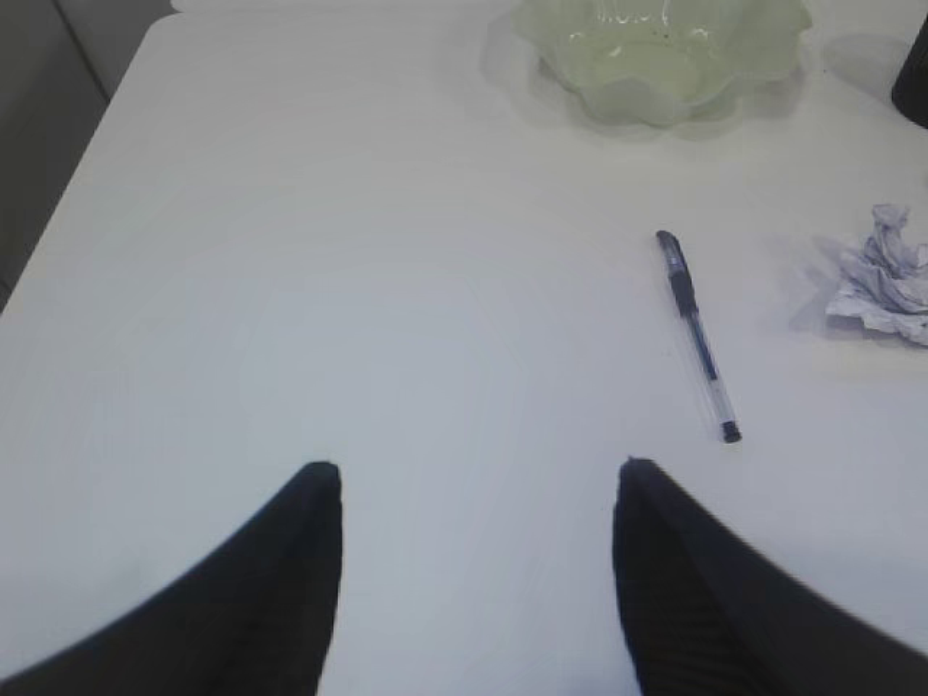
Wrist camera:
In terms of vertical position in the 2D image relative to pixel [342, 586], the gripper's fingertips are further up.
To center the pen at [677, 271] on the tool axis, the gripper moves 5.0 in to the right and 2.2 in down.
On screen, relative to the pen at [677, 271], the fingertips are lower.
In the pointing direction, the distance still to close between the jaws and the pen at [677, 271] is 12.8 in.
